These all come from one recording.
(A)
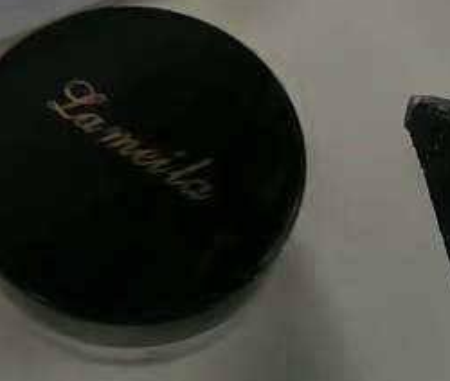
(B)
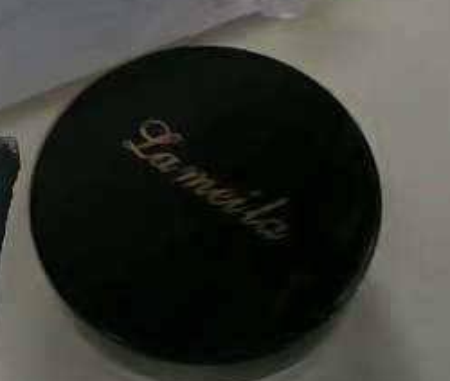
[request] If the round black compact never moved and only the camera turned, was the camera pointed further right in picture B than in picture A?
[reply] no
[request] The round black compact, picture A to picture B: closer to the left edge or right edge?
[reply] right edge
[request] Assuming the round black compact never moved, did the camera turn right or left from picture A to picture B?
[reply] left
